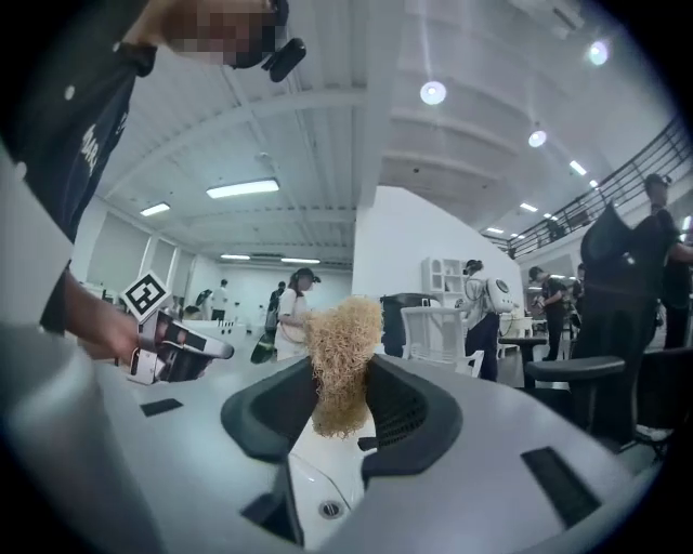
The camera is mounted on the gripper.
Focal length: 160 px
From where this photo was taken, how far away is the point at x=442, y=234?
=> 299 cm
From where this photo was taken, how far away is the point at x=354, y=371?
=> 9 cm
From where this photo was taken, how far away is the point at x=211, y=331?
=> 259 cm
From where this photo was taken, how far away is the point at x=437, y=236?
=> 297 cm
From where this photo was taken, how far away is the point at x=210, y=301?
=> 400 cm
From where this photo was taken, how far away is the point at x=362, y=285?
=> 216 cm
